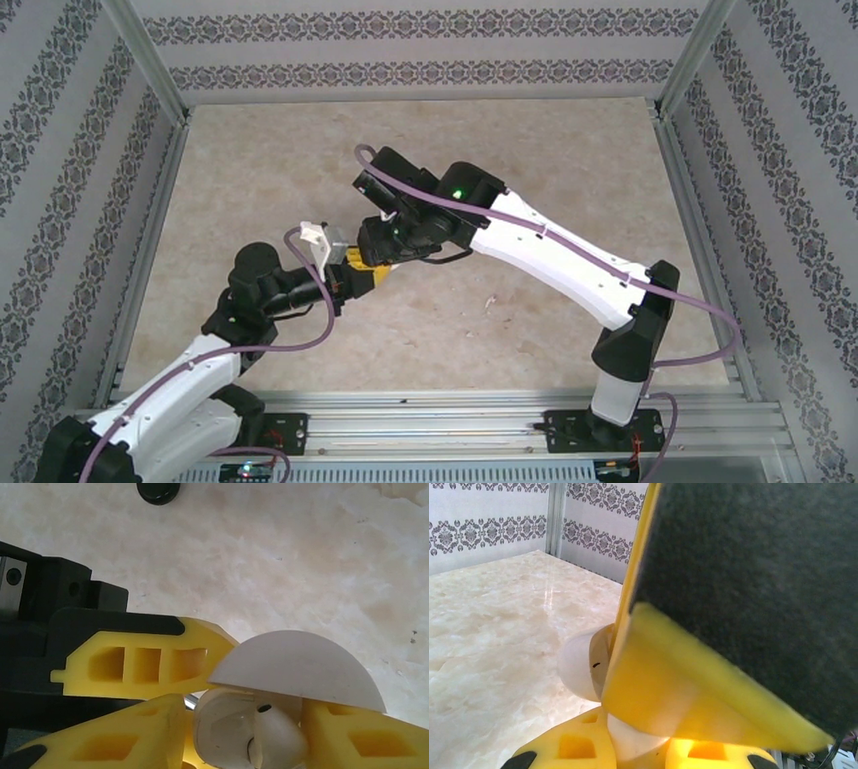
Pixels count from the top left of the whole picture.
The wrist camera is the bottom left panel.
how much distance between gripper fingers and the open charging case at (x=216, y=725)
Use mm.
9
